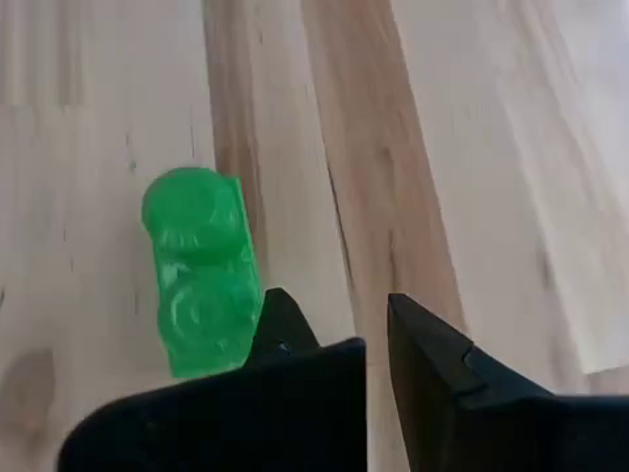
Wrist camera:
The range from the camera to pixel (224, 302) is 12.5 cm.
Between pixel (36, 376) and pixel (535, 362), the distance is 17.6 cm.
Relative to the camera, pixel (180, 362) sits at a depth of 12.7 cm.
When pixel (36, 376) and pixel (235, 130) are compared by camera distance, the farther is pixel (235, 130).
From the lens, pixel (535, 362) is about 15.7 cm away.
